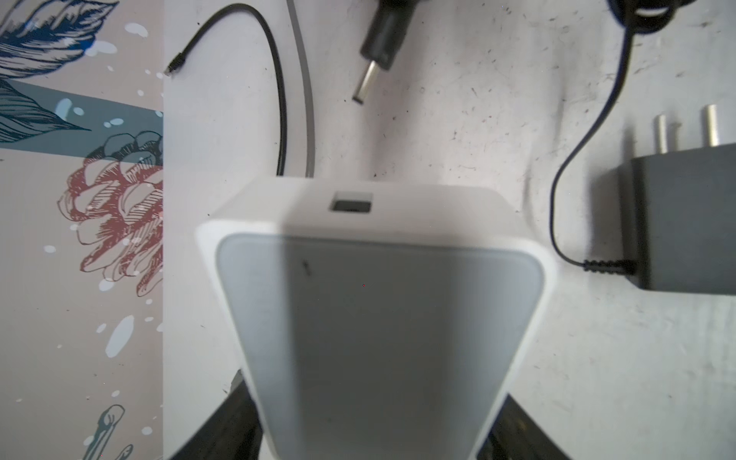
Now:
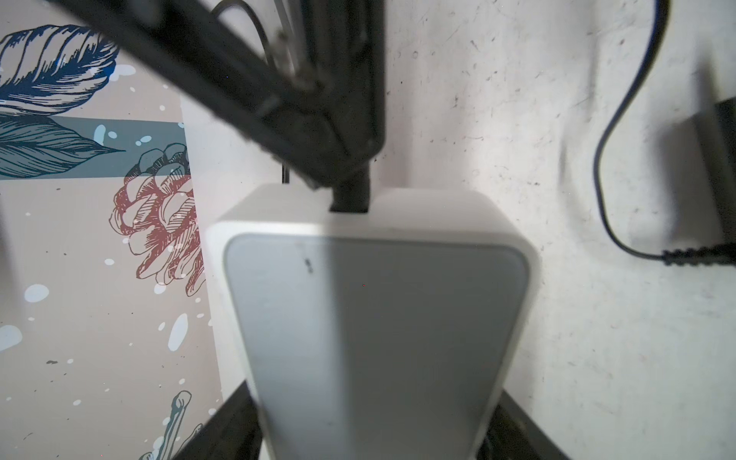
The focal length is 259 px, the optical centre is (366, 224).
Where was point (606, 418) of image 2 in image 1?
[562, 414]
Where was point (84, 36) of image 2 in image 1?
[64, 4]
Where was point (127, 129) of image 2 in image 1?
[96, 108]
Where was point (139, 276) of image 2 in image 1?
[84, 269]
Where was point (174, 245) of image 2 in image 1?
[130, 238]
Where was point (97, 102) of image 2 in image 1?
[66, 74]
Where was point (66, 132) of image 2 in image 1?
[23, 99]
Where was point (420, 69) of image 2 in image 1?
[425, 103]
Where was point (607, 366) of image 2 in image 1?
[564, 368]
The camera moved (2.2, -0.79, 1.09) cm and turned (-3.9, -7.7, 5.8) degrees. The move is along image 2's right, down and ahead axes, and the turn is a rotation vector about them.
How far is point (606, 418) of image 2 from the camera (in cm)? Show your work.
Same point in image 1: (562, 414)
Lens distortion: small, but non-square pixels can throw off triangulation
Depth ≈ 11.4 cm
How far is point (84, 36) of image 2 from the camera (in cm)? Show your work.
Same point in image 1: (64, 4)
Lens distortion: small, but non-square pixels can throw off triangulation
Depth ≈ 38.6 cm
